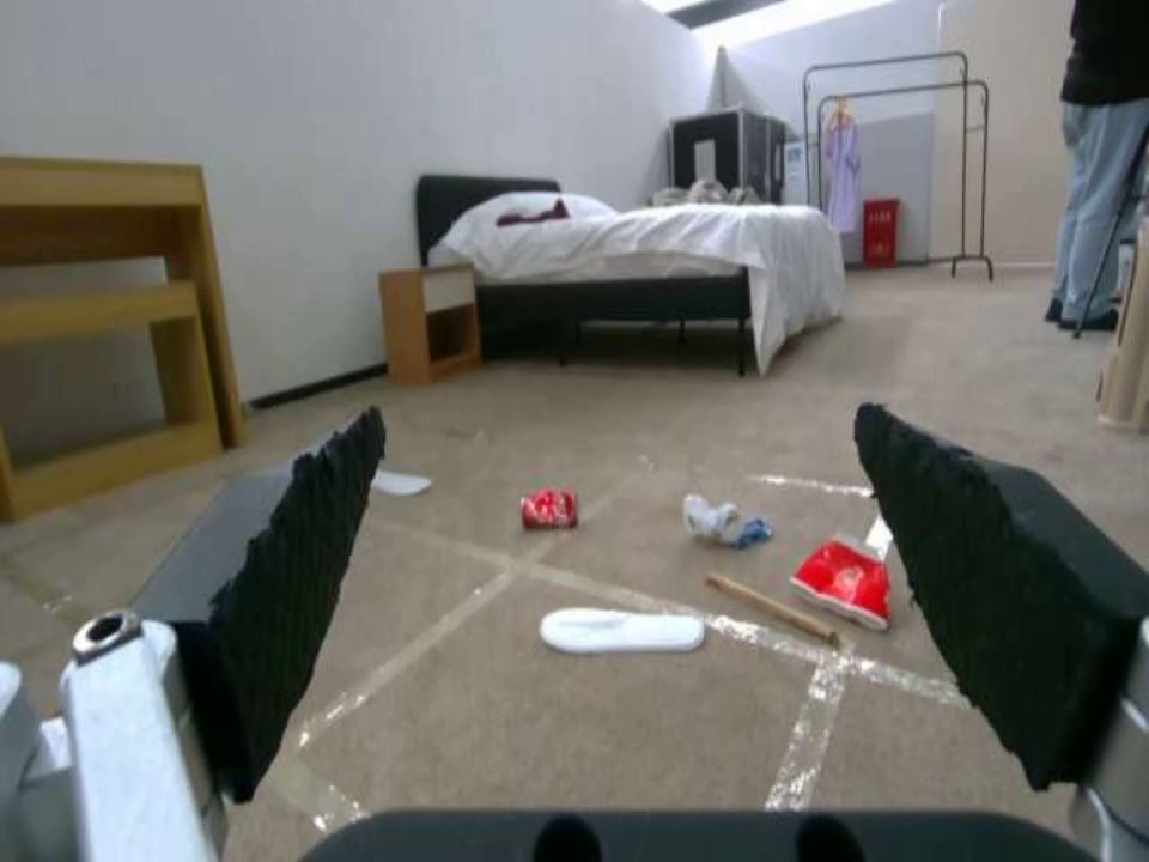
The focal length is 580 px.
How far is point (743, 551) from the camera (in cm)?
118.8
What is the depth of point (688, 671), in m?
0.879
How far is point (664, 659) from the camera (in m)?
0.912
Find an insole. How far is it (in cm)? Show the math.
Location: (622, 630)
Edge pixels: (539, 630), (705, 630)
Apparent size = 705 - 539 = 166 px
Actual size ≈ 27.9 cm
Depth = focal length × actual size / apparent size = 580 × 27.9 / 166 = 97.5 cm
